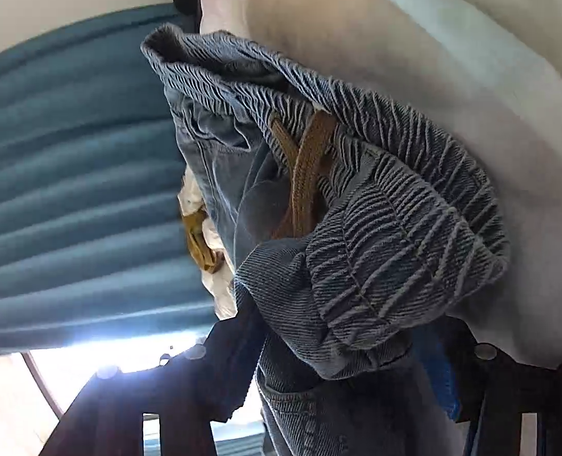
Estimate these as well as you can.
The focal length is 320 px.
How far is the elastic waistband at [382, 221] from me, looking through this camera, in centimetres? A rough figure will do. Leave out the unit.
9
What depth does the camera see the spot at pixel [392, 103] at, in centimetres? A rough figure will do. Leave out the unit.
9
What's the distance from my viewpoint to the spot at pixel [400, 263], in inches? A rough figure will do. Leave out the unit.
3
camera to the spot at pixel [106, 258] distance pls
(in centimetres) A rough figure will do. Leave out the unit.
142
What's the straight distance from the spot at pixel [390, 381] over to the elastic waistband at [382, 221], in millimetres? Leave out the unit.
77
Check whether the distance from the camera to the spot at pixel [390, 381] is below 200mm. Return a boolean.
True
